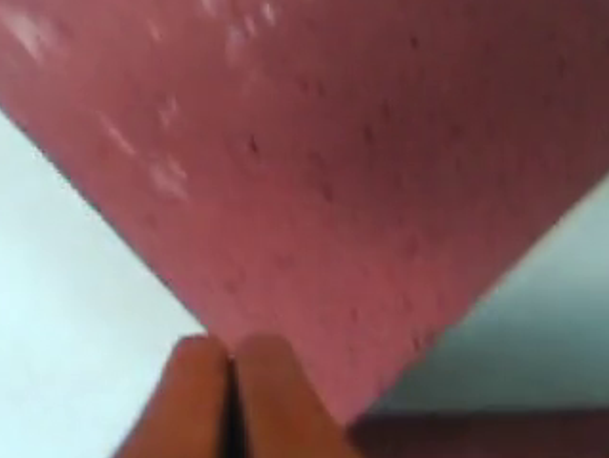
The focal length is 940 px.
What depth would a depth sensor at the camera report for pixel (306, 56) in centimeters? 16.5 centimetres
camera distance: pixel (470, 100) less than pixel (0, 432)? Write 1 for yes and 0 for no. 1
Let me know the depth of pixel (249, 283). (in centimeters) 17.0 centimetres
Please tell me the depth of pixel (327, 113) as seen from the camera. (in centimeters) 16.8 centimetres
